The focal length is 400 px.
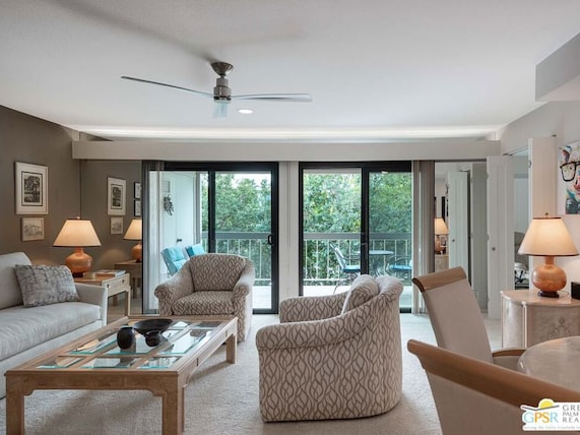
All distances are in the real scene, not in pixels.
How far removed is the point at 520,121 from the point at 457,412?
433cm

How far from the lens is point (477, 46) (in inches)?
101

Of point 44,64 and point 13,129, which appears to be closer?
point 44,64

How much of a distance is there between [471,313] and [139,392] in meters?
2.30

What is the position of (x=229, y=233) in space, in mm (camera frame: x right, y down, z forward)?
(-813, 210, 5331)

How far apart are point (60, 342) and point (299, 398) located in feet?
7.08

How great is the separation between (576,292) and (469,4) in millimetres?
2353

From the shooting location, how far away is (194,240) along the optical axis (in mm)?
5342

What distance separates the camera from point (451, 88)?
135 inches

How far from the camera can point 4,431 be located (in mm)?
2349

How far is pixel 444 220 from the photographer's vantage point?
671 centimetres

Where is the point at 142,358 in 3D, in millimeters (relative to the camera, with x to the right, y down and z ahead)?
(-892, 852, 2421)

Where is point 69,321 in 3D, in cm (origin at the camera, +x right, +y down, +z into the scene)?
(-188, 89, 341)

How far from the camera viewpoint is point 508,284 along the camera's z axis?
4.71 metres

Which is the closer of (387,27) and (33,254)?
(387,27)

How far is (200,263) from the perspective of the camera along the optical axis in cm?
451

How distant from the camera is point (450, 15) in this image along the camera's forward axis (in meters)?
2.18

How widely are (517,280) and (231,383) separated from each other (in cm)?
475

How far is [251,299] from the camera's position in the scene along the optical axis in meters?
4.37

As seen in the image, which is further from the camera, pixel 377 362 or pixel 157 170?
pixel 157 170

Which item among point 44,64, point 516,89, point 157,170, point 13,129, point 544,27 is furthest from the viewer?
point 157,170

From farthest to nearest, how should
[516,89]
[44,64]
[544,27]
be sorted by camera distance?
1. [516,89]
2. [44,64]
3. [544,27]

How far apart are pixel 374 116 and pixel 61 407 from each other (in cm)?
382
